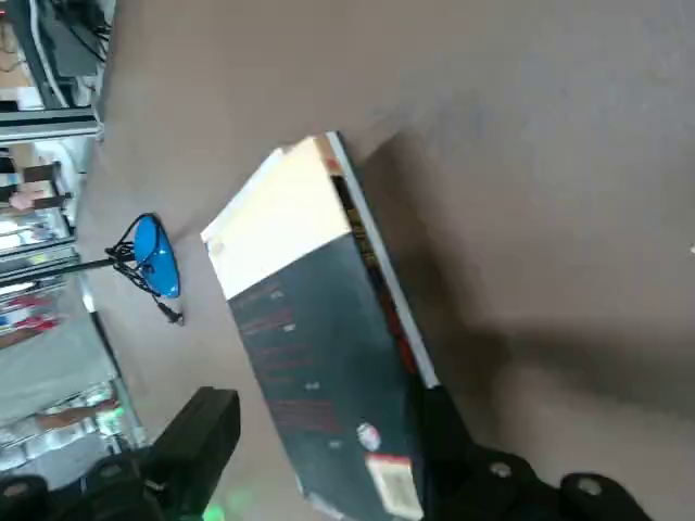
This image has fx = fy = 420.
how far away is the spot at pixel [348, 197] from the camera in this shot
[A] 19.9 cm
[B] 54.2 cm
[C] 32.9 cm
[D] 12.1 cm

A

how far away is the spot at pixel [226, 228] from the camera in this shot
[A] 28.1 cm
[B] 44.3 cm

A

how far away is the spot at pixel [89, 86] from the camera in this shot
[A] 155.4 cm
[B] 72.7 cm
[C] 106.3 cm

B

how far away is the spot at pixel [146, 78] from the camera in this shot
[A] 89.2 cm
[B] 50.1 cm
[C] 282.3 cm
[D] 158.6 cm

B

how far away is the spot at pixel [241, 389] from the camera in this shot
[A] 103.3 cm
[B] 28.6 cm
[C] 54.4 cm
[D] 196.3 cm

C

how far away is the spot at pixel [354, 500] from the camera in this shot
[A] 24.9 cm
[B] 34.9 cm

A

